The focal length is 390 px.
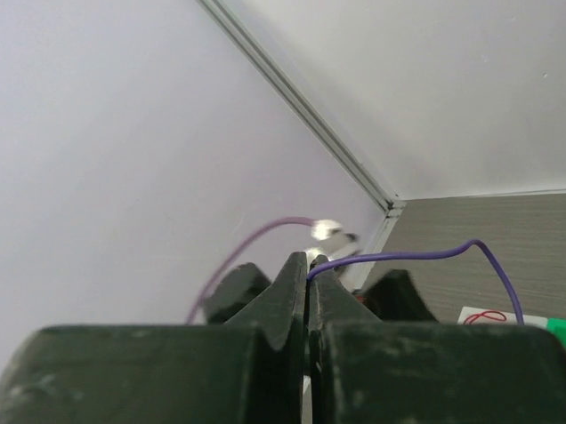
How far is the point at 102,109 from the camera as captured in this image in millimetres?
699

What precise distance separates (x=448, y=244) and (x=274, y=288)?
75.4 centimetres

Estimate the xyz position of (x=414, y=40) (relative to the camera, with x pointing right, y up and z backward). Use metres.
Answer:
(0.219, 0.285, -0.623)

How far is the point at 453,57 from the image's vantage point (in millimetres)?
603

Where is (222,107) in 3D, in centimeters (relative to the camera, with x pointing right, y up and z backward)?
(-12.4, 21.8, -81.4)

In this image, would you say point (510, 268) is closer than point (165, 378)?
No

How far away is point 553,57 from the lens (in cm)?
51.2

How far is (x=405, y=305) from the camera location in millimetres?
335

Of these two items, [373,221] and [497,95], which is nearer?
[497,95]

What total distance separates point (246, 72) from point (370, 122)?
291 mm

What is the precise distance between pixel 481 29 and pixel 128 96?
600 mm

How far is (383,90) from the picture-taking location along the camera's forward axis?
74.3cm

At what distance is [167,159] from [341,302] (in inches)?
27.97

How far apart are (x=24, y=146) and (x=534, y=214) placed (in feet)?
2.881

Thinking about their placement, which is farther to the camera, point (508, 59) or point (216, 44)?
point (216, 44)

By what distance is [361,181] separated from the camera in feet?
3.269

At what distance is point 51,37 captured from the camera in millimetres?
664

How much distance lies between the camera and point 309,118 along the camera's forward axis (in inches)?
35.71

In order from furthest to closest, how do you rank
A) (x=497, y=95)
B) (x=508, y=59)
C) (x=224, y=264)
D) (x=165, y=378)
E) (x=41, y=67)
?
(x=224, y=264)
(x=41, y=67)
(x=497, y=95)
(x=508, y=59)
(x=165, y=378)

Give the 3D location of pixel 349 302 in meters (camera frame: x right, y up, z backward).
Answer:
(0.016, -0.022, -0.093)

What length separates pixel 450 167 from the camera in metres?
0.801

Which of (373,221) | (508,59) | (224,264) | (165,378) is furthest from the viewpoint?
(373,221)

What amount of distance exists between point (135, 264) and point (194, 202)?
15.9cm
